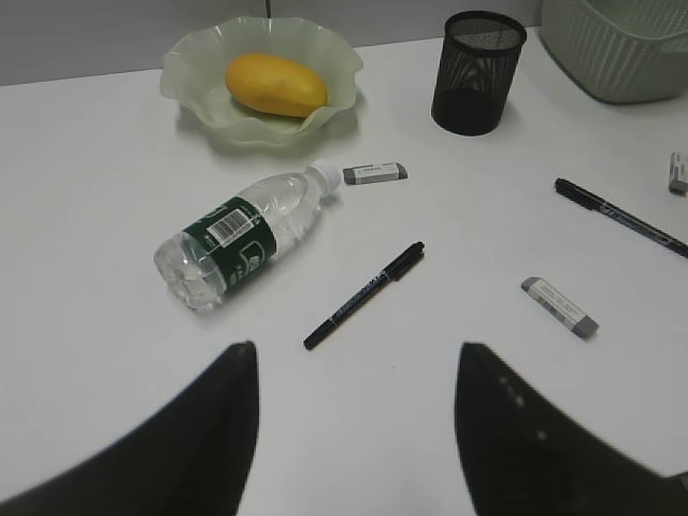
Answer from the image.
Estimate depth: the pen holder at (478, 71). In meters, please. 0.511 meters
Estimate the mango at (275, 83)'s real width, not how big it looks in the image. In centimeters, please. 6.1 centimeters
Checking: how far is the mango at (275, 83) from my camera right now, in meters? 0.543 meters
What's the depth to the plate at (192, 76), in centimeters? 57.6 centimeters
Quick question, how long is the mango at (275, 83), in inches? 4.4 inches
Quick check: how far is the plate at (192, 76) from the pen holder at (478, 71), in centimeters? 30.1 centimeters
